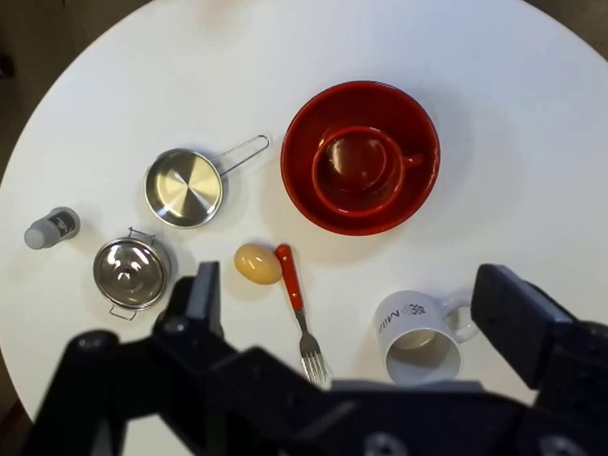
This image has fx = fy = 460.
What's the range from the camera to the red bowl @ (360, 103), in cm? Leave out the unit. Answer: 49.9
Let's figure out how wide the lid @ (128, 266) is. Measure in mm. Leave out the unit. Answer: 95
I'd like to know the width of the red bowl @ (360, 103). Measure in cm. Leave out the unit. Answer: 16.1
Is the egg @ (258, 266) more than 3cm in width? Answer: Yes
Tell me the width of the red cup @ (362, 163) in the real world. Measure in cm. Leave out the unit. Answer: 10.1
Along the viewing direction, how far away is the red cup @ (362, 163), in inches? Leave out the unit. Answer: 21.0
